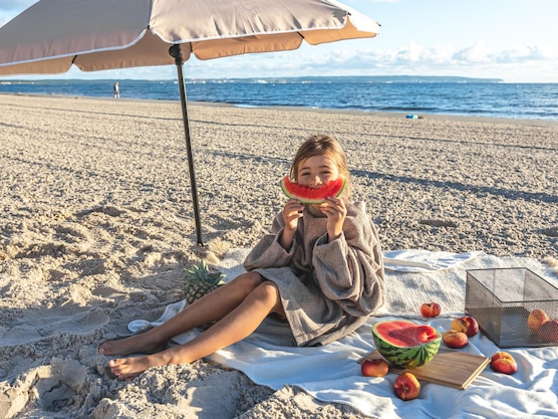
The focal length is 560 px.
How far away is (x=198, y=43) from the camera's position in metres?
5.78

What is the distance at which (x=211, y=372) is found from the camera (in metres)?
3.03

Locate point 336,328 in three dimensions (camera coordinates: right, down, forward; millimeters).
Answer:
(352, 723, 3393)

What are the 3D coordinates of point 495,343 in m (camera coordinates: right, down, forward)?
(1.32, 0.81, 3.39)

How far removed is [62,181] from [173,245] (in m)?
4.04

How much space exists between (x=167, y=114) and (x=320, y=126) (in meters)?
7.86

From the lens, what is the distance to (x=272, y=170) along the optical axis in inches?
380

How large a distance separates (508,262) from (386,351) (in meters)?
2.38

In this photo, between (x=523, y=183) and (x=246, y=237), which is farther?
(x=523, y=183)

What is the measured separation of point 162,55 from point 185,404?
13.2 feet

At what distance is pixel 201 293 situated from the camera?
3.67 meters

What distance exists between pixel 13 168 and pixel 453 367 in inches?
349

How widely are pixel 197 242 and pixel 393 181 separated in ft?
13.9

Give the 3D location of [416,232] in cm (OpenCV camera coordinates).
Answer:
(149, 25, 599)

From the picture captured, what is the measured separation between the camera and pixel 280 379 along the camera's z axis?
300 centimetres

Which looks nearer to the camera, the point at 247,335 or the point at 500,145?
the point at 247,335

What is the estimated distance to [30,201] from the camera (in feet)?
23.7

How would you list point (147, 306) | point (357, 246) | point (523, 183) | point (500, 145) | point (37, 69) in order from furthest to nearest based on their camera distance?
point (500, 145) > point (523, 183) > point (37, 69) > point (147, 306) > point (357, 246)

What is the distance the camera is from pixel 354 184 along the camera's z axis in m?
8.60

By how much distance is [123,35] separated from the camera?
124 inches

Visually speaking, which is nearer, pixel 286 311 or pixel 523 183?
pixel 286 311

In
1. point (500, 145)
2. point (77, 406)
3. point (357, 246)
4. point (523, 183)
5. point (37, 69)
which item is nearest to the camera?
point (77, 406)

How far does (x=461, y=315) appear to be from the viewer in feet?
12.7
